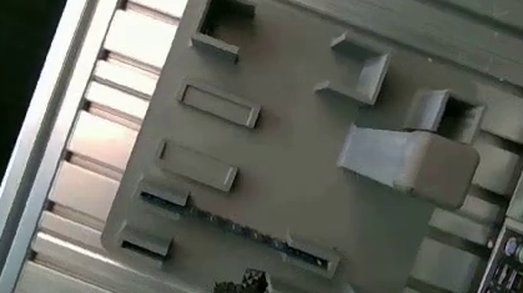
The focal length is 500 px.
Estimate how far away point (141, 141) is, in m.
0.36
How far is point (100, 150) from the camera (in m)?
0.37
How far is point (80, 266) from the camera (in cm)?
36.7
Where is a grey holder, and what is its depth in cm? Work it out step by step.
Position in the image: (426, 166)
Endpoints: (397, 190), (420, 131)
Size in pixels = √((420 - 397)² + (190 - 131)²) = 63 px
True size ≈ 2.9 cm
Distance = focal length × true size / size in pixels = 500 × 2.9 / 63 = 23.0 cm
